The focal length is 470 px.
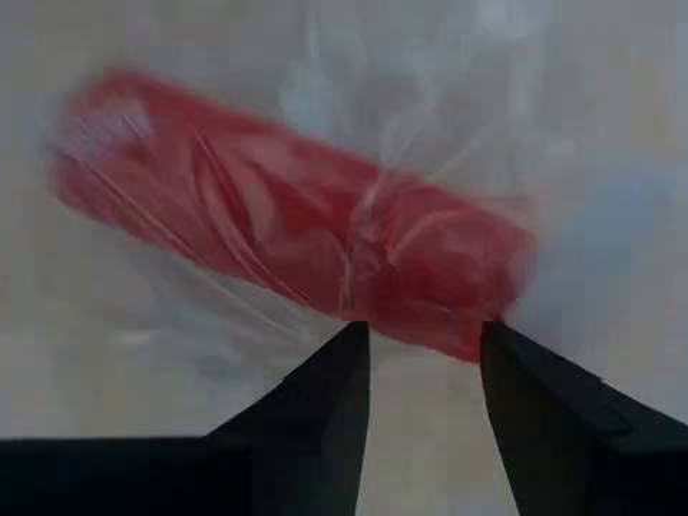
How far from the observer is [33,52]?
14.7 cm

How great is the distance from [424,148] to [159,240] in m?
0.092

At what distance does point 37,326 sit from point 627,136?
216mm

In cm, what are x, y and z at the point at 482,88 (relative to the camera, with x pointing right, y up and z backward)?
(4.8, 5.9, -15.7)

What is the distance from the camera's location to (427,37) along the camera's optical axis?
153 millimetres

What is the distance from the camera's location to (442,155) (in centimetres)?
16.0

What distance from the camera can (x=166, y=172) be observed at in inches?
5.66

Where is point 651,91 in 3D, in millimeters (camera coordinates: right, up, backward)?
(113, 62, -161)

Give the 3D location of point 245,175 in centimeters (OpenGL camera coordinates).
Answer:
(-2.9, 2.4, -14.1)

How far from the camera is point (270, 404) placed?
0.066m

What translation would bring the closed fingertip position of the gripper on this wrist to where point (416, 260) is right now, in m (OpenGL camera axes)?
(0.002, 0.018, -0.030)

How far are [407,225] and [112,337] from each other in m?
0.106

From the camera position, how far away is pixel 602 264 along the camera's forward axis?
170 millimetres

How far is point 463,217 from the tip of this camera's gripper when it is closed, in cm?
4.9

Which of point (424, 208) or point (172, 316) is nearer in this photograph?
point (424, 208)

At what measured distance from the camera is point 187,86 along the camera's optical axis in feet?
0.496

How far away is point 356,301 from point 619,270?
106 mm

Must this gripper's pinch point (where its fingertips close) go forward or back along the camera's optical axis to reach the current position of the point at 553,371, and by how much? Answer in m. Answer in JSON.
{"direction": "back", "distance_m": 0.033}

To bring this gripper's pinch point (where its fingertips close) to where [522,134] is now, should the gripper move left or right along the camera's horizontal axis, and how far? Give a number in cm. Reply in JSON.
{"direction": "right", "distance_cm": 4.4}

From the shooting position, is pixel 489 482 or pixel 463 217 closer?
pixel 463 217

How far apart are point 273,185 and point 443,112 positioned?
0.064 metres

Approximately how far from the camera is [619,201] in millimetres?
167

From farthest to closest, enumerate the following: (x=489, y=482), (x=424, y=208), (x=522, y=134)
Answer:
(x=489, y=482) → (x=522, y=134) → (x=424, y=208)

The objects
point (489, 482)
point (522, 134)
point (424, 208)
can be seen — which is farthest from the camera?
point (489, 482)

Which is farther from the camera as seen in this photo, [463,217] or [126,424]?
[126,424]

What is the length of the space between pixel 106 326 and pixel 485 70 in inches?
6.07

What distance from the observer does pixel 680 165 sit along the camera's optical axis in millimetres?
166
